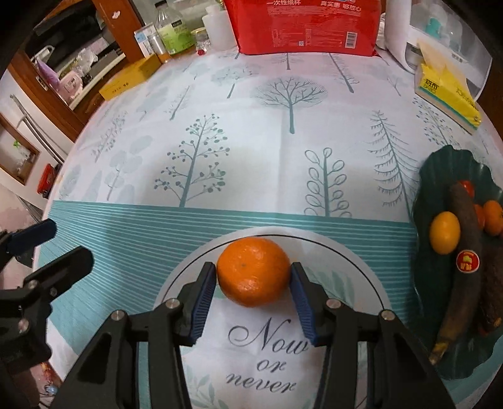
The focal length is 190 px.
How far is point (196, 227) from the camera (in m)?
0.16
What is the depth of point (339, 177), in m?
0.15
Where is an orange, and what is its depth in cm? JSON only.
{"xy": [254, 266], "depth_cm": 10.3}
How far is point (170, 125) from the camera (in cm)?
22.0
